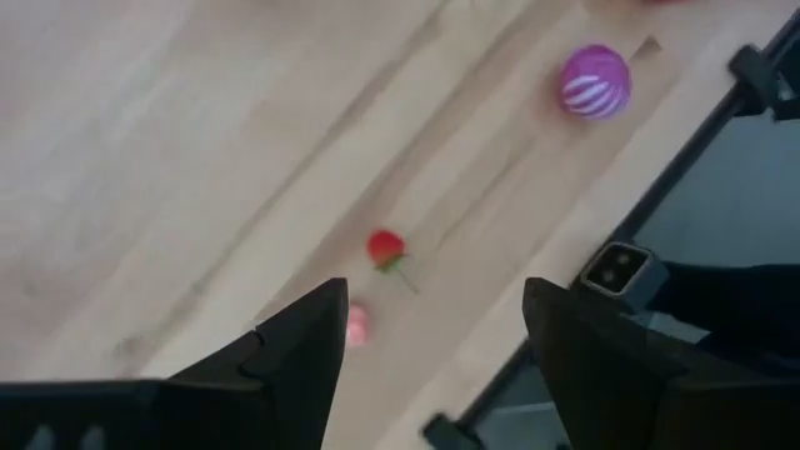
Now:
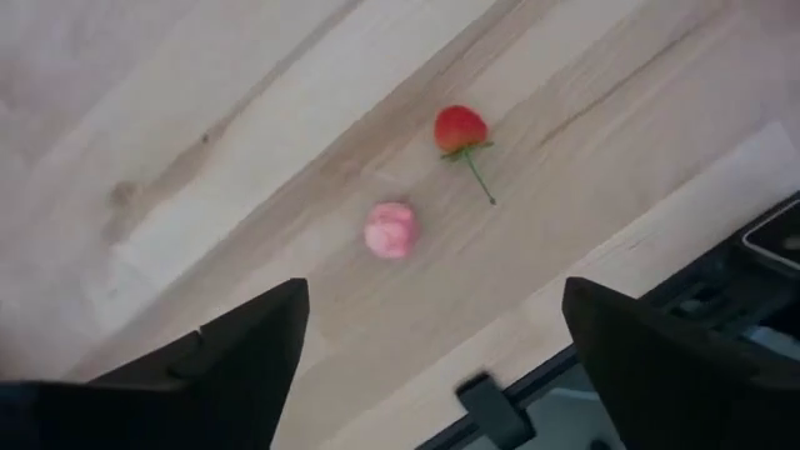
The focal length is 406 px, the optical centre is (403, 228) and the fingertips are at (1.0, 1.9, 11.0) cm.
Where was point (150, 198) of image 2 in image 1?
[155, 342]
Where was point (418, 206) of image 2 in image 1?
[366, 304]
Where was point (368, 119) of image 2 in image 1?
[320, 247]
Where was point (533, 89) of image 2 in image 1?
[428, 208]
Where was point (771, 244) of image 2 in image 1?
[598, 279]
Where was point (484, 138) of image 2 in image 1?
[402, 250]
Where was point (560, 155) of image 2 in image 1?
[455, 248]
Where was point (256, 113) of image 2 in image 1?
[240, 256]
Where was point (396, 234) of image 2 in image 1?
[356, 330]
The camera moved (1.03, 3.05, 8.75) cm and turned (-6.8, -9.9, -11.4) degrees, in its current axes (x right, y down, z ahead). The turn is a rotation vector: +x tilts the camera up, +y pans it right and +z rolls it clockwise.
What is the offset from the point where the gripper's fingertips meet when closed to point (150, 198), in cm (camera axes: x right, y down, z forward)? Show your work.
Match in image 1: (155, 342)
Lens distortion: small
Corrected for the turn = (155, 342) rotated by (6.8, 9.9, 11.4) degrees = (235, 245)
Parallax in x = 235 − 150 = 85 px
Pixels from centre = 235 − 403 = -168 px
Depth = (focal length × move right − pixels from centre × move ahead) / parallax = (406 × 1.03 − (-168) × 8.75) / 85 = (418.18 − (-1470)) / 85 = 1888.18 / 85 = 22.2 cm
Right of the camera ≈ -14.0 cm
Down from the camera ≈ -1.7 cm
From the fingertips = (right, down, depth) − fingertips = (-14.0, -1.7, 22.2) − (1.0, 1.9, 11.0) = (-15.0, -3.6, 11.2) cm
Would the fingertips close on that exact spot? no
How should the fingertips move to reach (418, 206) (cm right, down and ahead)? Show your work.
Match in image 1: (366, 304)
Lens distortion: small
Corrected for the turn = (366, 304) rotated by (6.8, 9.9, 11.4) degrees = (427, 253)
Parallax in y = 253 − 206 = 47 px
Pixels from centre = 253 − 228 = 25 px
Depth = (focal length × move down − pixels from centre × move ahead) / parallax = (406 × 3.05 − 25 × 8.75) / 47 = (1238.3 − 218.75) / 47 = 1019.55 / 47 = 21.7 cm
Right of the camera = (x − centre x) × depth / focal length = (418 − 403) × 21.7 / 406 = 0.8 cm
Down from the camera = (y − centre y) × depth / focal length = (206 − 228) × 21.7 / 406 = -1.2 cm
From the fingertips = (right, down, depth) − fingertips = (0.8, -1.2, 21.7) − (1.0, 1.9, 11.0) = (-0.2, -3.1, 10.7) cm
Would the fingertips close on that exact spot? no
